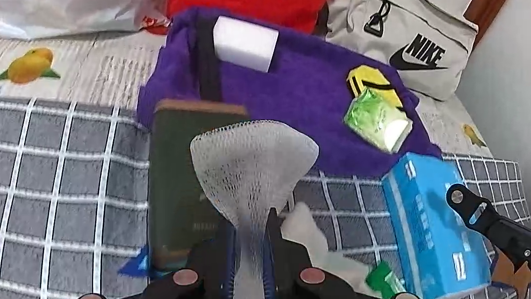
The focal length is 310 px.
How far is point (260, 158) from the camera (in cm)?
13.7
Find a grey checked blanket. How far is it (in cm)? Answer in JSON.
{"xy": [1, 192], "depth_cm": 19.5}
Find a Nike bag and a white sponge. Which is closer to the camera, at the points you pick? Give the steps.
Nike bag: at (401, 41), depth ≈ 43.6 cm
White sponge: at (246, 44), depth ≈ 35.6 cm
Depths: 35.6 < 43.6
Closer to the camera: white sponge
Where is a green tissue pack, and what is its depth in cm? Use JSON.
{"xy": [376, 124], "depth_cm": 34.2}
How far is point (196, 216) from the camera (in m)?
0.181
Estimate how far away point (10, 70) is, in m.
0.275
